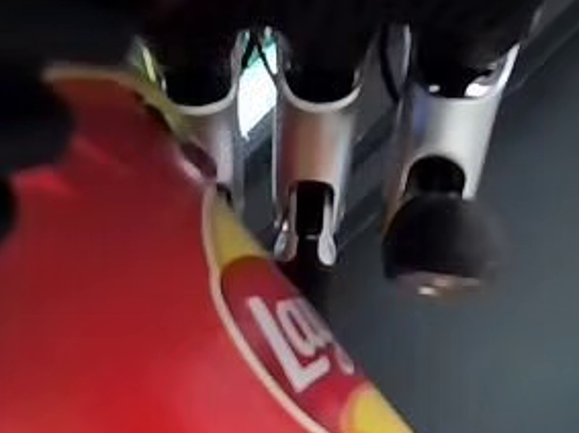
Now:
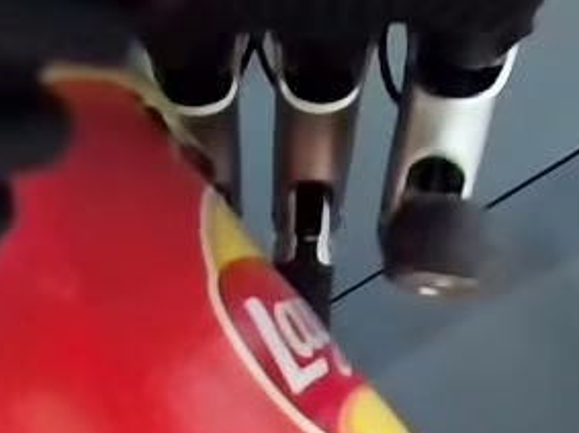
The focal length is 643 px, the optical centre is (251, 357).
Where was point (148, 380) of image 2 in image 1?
moved
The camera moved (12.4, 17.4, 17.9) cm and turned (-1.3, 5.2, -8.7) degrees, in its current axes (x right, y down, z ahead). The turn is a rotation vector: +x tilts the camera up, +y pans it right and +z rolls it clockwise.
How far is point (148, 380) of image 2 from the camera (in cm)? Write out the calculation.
Same point in image 1: it moved, so can't triangulate
Depth ≈ 8.1 cm
